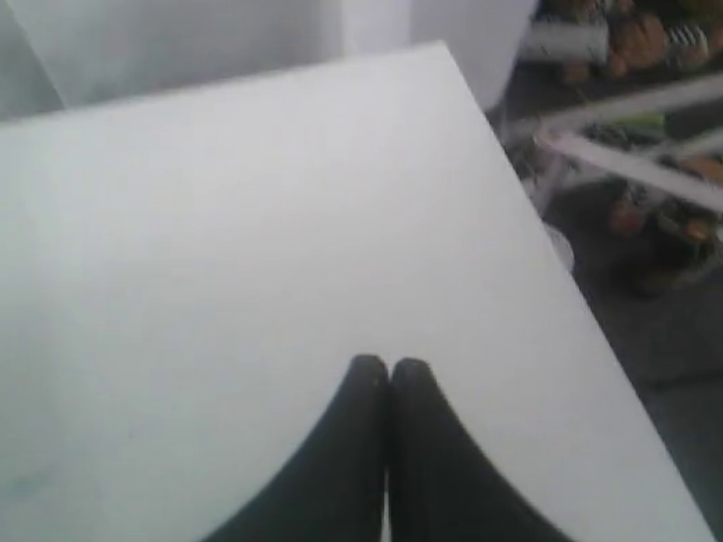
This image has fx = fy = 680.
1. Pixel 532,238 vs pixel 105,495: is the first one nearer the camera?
no
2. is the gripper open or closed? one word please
closed
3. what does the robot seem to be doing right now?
it's pointing its gripper at a white surface, but no clear task can be made out.
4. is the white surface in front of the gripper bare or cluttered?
mostly bare
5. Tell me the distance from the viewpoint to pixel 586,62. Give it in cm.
136.1 cm
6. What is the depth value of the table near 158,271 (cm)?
42.8 cm
